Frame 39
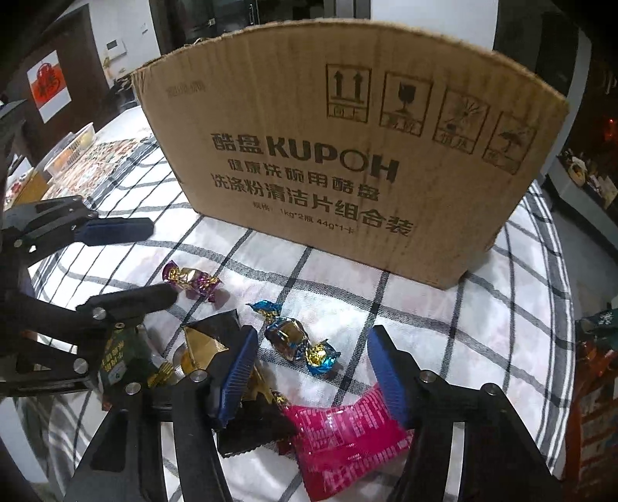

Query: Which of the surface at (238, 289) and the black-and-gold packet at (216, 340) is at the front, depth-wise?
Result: black-and-gold packet at (216, 340)
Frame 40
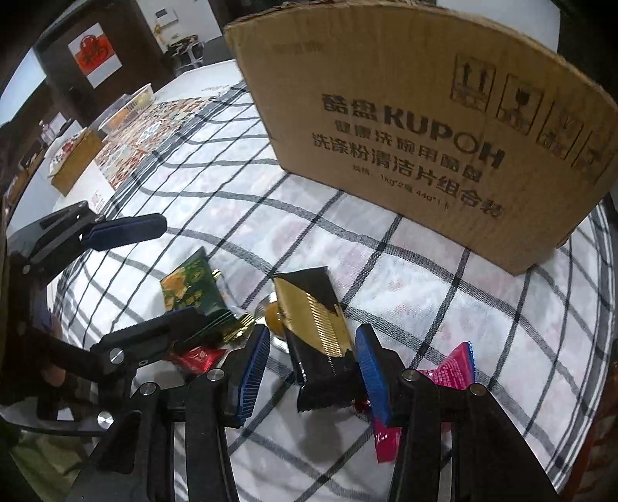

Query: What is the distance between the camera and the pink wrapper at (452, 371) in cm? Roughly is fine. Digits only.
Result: 11
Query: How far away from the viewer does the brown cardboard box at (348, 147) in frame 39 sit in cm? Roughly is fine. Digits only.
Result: 9
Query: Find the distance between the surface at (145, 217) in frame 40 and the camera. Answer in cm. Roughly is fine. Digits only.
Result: 12
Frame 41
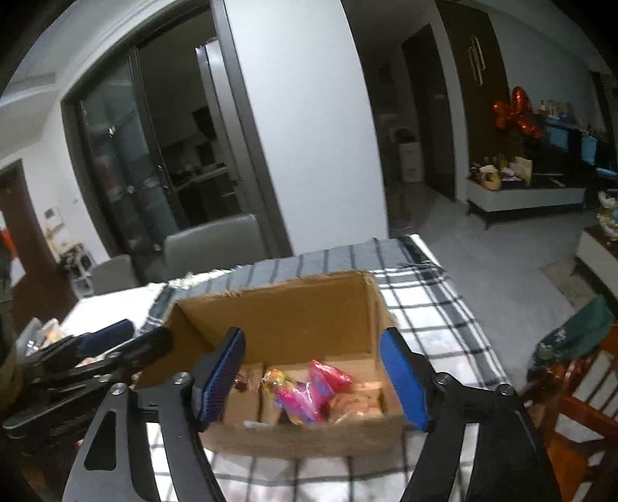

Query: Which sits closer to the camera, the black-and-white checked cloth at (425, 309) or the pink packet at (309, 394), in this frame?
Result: pink packet
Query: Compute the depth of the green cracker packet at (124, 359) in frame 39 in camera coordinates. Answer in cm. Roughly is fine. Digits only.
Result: 11
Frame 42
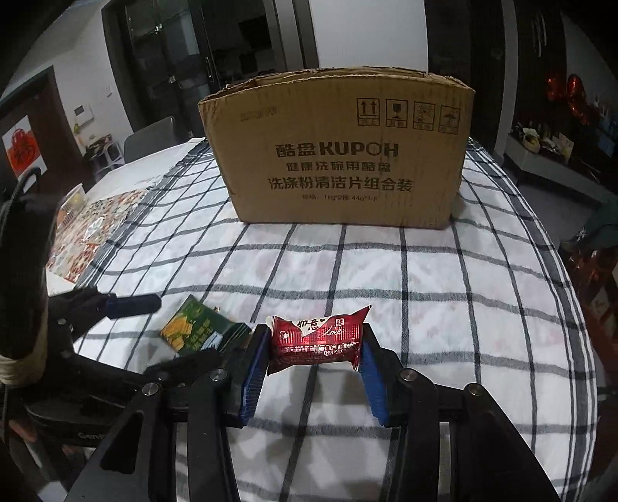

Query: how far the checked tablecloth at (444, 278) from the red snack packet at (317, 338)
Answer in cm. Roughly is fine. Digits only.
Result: 15
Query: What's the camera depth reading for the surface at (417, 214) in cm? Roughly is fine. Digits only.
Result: 22
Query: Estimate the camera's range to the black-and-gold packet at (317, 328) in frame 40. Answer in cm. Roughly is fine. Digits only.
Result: 13
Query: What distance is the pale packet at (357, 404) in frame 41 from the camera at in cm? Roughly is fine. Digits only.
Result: 23
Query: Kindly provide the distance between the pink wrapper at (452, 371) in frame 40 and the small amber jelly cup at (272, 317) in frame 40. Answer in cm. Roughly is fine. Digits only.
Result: 12
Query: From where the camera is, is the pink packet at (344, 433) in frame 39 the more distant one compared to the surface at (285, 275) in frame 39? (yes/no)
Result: no
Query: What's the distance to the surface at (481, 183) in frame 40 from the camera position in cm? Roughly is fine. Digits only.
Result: 10
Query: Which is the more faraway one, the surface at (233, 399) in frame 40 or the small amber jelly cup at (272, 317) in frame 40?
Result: small amber jelly cup at (272, 317) in frame 40
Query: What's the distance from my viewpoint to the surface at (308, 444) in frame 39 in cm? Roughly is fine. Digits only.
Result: 9
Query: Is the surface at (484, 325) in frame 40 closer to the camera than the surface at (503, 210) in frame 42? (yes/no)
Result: yes
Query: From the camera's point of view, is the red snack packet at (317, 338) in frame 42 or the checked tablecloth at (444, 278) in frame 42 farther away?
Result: checked tablecloth
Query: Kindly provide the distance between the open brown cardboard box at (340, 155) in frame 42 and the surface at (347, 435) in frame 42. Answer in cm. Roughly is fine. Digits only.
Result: 21
